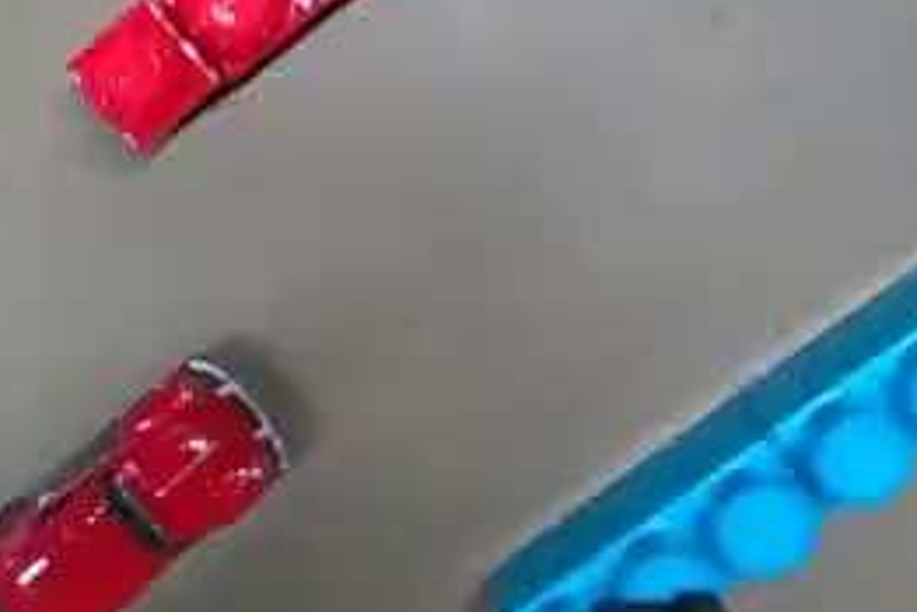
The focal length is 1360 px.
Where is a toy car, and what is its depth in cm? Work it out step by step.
Location: (183, 466)
Edges: (71, 464), (160, 572)
Size in pixels = sqrt((160 - 71)**2 + (572 - 464)**2) = 140 px
Physical size ~ 4.2 cm
Distance from the camera = focal length * physical size / size in pixels = 1360 * 4.2 / 140 = 40.8 cm
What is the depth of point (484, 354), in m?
0.411
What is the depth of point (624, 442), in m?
0.414
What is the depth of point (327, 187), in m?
0.404
